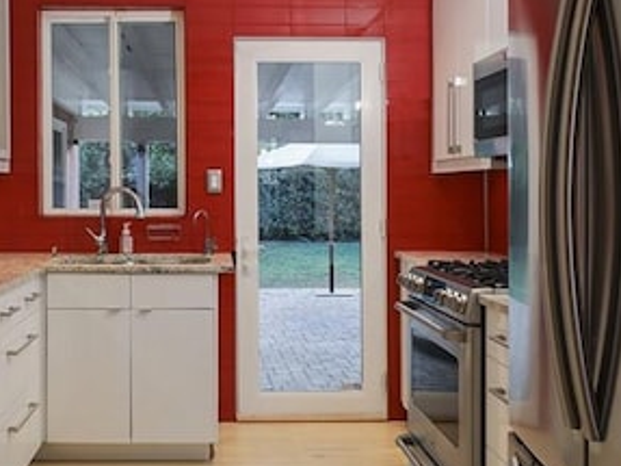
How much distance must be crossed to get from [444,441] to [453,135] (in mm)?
1548

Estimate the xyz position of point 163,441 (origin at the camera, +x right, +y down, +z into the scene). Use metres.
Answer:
(-0.69, 0.96, 3.33)

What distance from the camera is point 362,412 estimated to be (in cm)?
407

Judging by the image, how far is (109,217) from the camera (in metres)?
3.87

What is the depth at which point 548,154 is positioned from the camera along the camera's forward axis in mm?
1287

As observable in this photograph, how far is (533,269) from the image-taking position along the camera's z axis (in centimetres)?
152

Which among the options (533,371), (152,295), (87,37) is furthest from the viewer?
(87,37)

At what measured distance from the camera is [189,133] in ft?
12.7

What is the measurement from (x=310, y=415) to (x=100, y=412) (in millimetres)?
1225

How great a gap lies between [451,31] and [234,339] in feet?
6.33

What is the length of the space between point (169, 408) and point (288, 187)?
1374 mm

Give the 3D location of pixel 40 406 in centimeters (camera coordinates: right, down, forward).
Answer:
(-121, 78, 314)

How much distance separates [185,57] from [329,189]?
3.52ft

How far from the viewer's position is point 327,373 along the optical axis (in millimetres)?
4087

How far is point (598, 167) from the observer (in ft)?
4.03

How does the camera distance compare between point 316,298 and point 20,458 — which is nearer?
point 20,458

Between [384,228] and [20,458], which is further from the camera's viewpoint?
[384,228]

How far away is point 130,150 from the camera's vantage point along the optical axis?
13.0 feet

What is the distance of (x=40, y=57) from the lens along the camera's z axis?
12.4 ft

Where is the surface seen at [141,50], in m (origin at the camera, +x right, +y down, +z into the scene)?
(-0.94, -1.01, 3.94)

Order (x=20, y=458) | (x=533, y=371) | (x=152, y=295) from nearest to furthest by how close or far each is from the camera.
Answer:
(x=533, y=371) < (x=20, y=458) < (x=152, y=295)

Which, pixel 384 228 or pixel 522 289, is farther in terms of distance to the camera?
pixel 384 228

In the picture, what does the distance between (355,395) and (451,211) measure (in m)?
1.13
